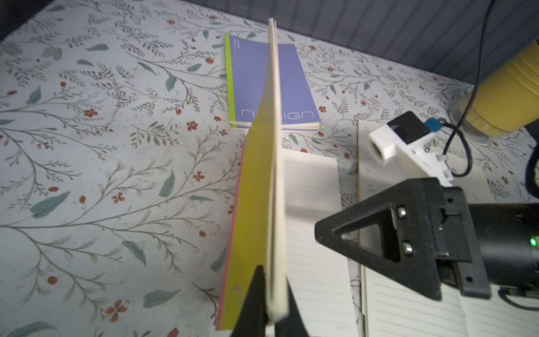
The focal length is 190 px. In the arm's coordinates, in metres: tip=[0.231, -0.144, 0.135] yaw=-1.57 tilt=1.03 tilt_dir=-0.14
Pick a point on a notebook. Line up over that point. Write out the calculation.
Notebook: at (399, 312)
Going straight down, the gripper lands at: (241, 283)
Gap right in the picture ≈ 0.185 m
Gap up in the picture ≈ -0.026 m
Picture right, in the arm's axes = (cos(yaw), sin(yaw)) = (cos(-1.57), sin(-1.57)) = (0.001, -1.000)
Picture up, in the arm's axes = (-sin(yaw), cos(yaw)) = (1.000, 0.001)
Move = gap right × picture right + gap up × picture up = 0.185 × (0.001, -1.000) + (-0.026) × (1.000, 0.001) = (-0.026, -0.185) m
Target = tip + move = (0.231, -0.144) + (-0.026, -0.185) = (0.205, -0.329) m
Distance to move = √((-0.026)² + (-0.185)²) = 0.187 m
Lined up to begin with (within 0.02 m)? 0.187 ≥ 0.02, so no
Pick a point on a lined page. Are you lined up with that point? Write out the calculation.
Lined page: at (317, 267)
Going straight down, the gripper lands at: (241, 283)
Gap right in the picture ≈ 0.089 m
Gap up in the picture ≈ 0.017 m
Picture right, in the arm's axes = (cos(yaw), sin(yaw)) = (cos(-1.57), sin(-1.57)) = (0.001, -1.000)
Picture up, in the arm's axes = (-sin(yaw), cos(yaw)) = (1.000, 0.001)
Move = gap right × picture right + gap up × picture up = 0.089 × (0.001, -1.000) + 0.017 × (1.000, 0.001) = (0.017, -0.089) m
Target = tip + move = (0.231, -0.144) + (0.017, -0.089) = (0.248, -0.233) m
Distance to move = √(0.017² + (-0.089)²) = 0.091 m
Lined up (within 0.02 m)? 0.091 ≥ 0.02, so no
